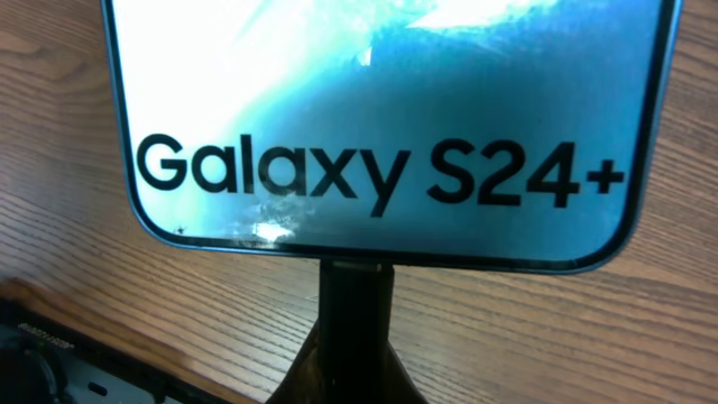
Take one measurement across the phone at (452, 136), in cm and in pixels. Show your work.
Real size ~ 7.6 cm
Opposite edges: (121, 136), (654, 136)
Apparent size = 654 - 121 = 533 px
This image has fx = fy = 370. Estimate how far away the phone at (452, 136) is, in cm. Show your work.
Distance = focal length * real size / apparent size = 370 * 7.6 / 533 = 5.3 cm
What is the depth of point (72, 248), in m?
0.287
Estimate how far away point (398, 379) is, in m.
0.061
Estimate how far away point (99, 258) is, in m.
0.284
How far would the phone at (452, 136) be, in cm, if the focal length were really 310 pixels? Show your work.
Distance = focal length * real size / apparent size = 310 * 7.6 / 533 = 4.4 cm
